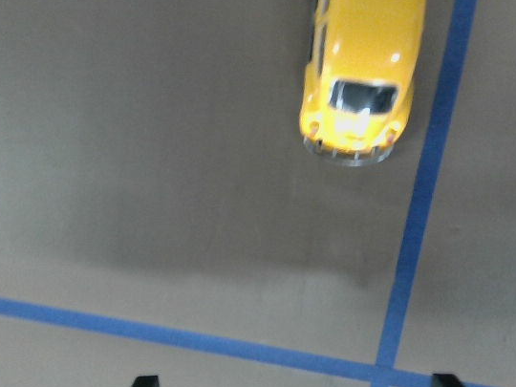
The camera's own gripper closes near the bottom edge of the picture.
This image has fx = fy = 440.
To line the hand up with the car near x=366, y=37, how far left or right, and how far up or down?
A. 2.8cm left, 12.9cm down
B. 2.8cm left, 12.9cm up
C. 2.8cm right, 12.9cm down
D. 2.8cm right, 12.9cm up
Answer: D. 2.8cm right, 12.9cm up
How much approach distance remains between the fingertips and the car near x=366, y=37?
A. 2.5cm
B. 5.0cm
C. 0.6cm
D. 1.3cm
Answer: A. 2.5cm
